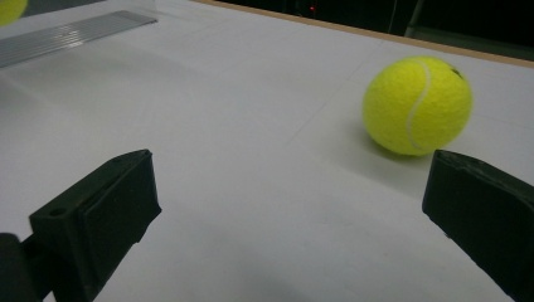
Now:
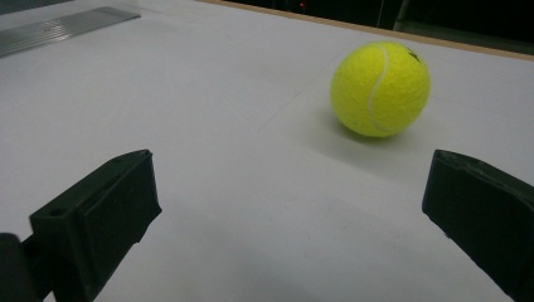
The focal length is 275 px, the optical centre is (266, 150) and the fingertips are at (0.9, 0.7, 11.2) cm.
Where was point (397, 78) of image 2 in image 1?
[440, 96]
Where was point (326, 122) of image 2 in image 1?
[356, 138]
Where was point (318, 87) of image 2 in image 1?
[343, 99]
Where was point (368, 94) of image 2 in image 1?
[408, 112]
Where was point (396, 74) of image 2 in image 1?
[439, 92]
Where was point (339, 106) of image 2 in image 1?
[373, 123]
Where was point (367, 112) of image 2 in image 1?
[404, 131]
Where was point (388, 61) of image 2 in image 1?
[430, 77]
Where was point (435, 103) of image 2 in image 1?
[474, 121]
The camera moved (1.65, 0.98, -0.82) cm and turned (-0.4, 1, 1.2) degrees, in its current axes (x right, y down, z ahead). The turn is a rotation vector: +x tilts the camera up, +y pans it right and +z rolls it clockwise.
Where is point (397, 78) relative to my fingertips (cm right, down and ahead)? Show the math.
In image 1: (440, 96)
Lens distortion: small
Without the rotation = (440, 96) rotated by (0.4, -1, -1.2) degrees = (432, 91)
Shift in x = 432 - 397 = 35 px
Pixels from centre = 432 - 266 = 166 px
Depth = (focal length * move right - pixels from centre * move ahead) / shift = (275 * 1.65 - 166 * (-0.82)) / 35 = (453.75 - (-136.12)) / 35 = 589.87 / 35 = 16.9 cm
Right of the camera = (x - centre x) * depth / focal length = (397 - 266) * 16.9 / 275 = 8.1 cm
Down from the camera = (y - centre y) * depth / focal length = (78 - 150) * 16.9 / 275 = -4.4 cm
Offset = (right, down, depth) - fingertips = (8.1, -4.4, 16.9) - (0.9, 0.7, 11.2) = (7.2, -5.1, 5.7) cm
Would closing now pinch that exact spot? no
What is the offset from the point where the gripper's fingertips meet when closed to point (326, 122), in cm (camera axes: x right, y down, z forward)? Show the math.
In image 1: (356, 138)
Lens distortion: small
Without the rotation = (356, 138) rotated by (0.4, -1, -1.2) degrees = (350, 134)
Shift in x = 350 - 326 = 24 px
Pixels from centre = 350 - 266 = 84 px
Depth = (focal length * move right - pixels from centre * move ahead) / shift = (275 * 1.65 - 84 * (-0.82)) / 24 = (453.75 - (-68.88)) / 24 = 522.63 / 24 = 21.8 cm
Right of the camera = (x - centre x) * depth / focal length = (326 - 266) * 21.8 / 275 = 4.8 cm
Down from the camera = (y - centre y) * depth / focal length = (122 - 150) * 21.8 / 275 = -2.2 cm
Offset = (right, down, depth) - fingertips = (4.8, -2.2, 21.8) - (0.9, 0.7, 11.2) = (3.9, -2.9, 10.6) cm
Would closing now pinch that exact spot? no
